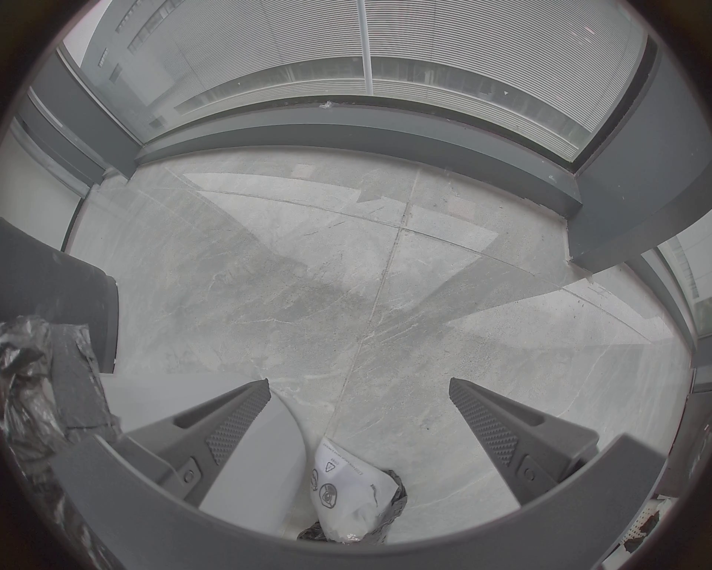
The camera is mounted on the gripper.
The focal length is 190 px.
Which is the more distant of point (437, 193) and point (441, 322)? Point (437, 193) lies farther out.
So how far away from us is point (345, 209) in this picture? I'd estimate 23.3 cm.
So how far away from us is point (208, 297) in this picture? I'd say 23.3 cm.
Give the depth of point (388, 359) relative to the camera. Around 19.1 cm.
